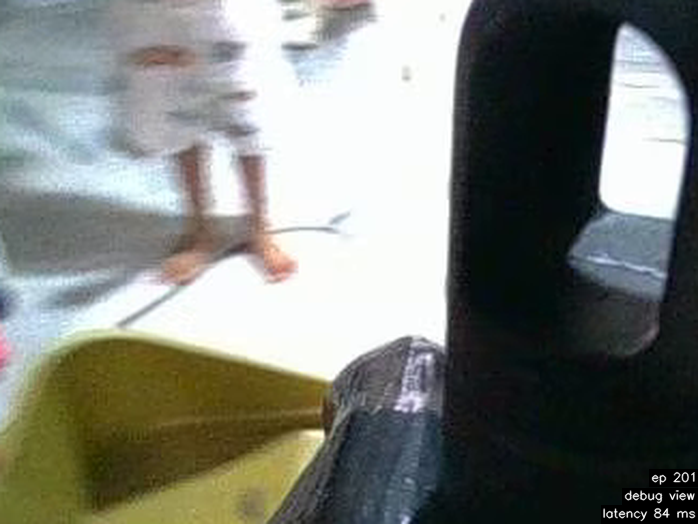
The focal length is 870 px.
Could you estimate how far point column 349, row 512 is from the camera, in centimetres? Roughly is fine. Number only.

6

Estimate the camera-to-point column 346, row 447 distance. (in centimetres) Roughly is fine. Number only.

7

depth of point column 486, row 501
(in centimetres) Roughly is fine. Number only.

6

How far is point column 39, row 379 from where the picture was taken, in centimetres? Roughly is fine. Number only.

57

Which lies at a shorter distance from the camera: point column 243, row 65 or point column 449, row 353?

point column 449, row 353

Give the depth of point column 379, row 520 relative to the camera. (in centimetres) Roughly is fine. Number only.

6

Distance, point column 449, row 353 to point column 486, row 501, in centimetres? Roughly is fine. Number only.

1

